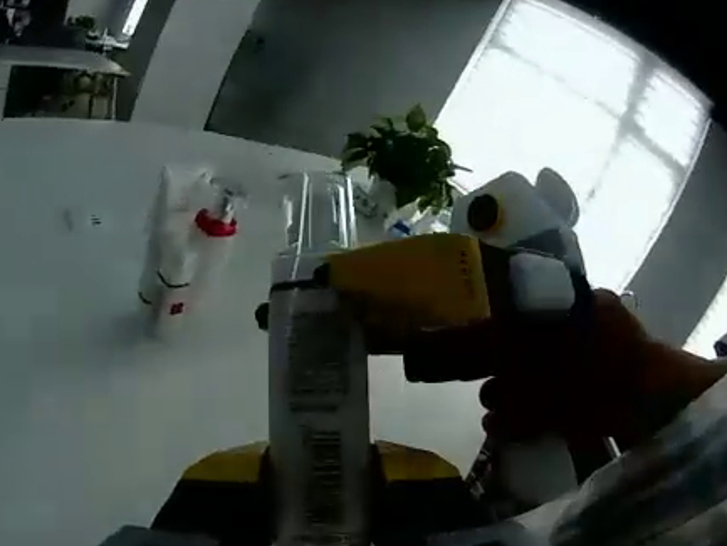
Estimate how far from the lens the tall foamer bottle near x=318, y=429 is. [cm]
Depth: 8.5 centimeters.
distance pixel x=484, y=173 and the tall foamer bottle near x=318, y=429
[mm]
About 2491 millimeters, straight-line.
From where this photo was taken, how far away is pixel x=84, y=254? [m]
Close to 0.351 meters.
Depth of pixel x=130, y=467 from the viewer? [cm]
I'd say 20.3 centimeters.
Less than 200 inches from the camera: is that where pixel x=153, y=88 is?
Yep
